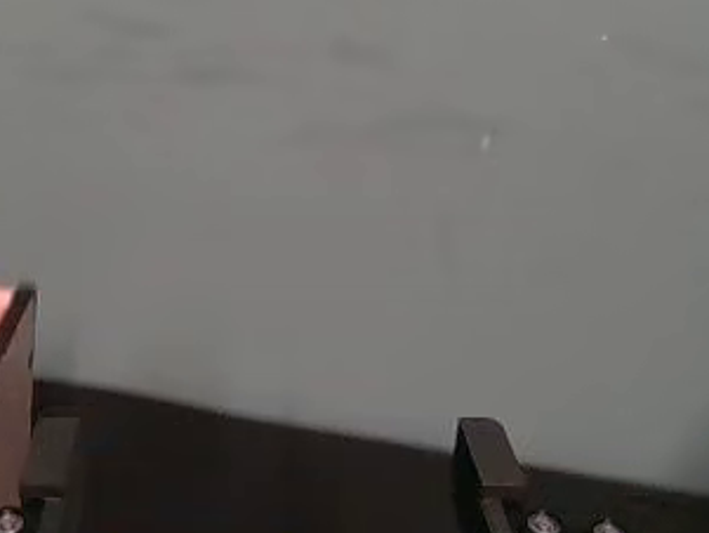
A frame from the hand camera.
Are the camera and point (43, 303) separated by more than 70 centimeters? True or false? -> false
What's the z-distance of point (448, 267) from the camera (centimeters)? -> 43.2 centimeters
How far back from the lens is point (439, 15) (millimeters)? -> 373 millimeters
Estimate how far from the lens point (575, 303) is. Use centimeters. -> 44.2 centimeters
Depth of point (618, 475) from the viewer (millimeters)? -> 490 millimeters
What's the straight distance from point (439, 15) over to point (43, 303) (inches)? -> 9.0 inches
